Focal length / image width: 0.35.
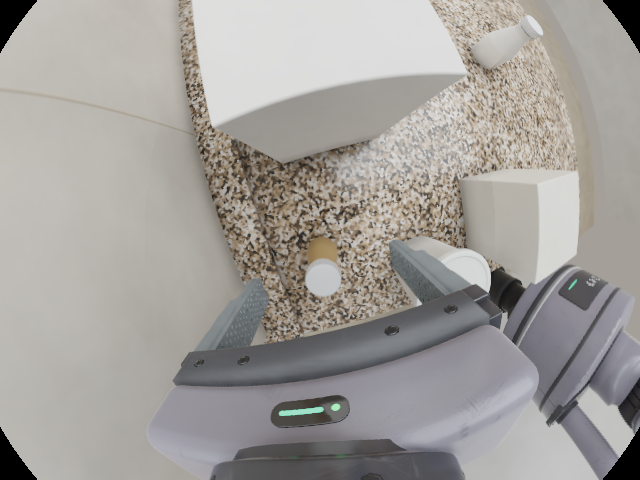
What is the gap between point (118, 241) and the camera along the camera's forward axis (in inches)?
4.39

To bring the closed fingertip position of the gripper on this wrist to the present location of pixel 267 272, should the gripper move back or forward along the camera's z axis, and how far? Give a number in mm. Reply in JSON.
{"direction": "forward", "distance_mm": 118}

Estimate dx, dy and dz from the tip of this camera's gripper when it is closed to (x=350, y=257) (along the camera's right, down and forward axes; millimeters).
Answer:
(37, -3, 124)

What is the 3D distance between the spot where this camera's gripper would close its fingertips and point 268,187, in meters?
0.157

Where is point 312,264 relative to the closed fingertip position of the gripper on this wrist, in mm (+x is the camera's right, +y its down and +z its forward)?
(-13, -4, 31)

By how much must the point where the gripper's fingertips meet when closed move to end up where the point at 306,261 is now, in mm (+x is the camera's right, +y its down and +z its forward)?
(-24, 2, 125)

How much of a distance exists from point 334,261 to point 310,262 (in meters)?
0.026

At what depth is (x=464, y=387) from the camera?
0.033 m

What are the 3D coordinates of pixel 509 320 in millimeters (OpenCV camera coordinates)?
(448, 190, 370)

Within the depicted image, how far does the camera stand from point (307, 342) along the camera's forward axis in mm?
69

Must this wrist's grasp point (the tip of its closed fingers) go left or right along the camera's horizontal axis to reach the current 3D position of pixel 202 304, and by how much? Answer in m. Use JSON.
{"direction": "left", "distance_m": 0.123}

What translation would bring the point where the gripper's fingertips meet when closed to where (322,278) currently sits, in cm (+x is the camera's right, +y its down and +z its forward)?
(-0.3, 0.8, 2.3)

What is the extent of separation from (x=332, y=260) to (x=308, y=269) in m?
0.026

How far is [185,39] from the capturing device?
20.8 cm

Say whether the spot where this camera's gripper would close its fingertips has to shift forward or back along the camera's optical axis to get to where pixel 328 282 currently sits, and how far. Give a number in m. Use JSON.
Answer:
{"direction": "forward", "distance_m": 0.025}

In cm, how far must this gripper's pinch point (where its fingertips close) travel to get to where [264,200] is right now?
15.3

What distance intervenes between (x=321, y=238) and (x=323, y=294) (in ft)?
0.306

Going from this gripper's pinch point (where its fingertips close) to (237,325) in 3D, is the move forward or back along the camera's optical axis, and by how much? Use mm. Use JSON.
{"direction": "back", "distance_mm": 61}

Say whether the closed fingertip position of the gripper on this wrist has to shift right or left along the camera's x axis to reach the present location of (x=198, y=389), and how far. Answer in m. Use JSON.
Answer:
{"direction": "left", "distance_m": 0.044}

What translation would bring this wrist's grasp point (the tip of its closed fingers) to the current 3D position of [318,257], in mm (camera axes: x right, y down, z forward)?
(-7, -9, 51)
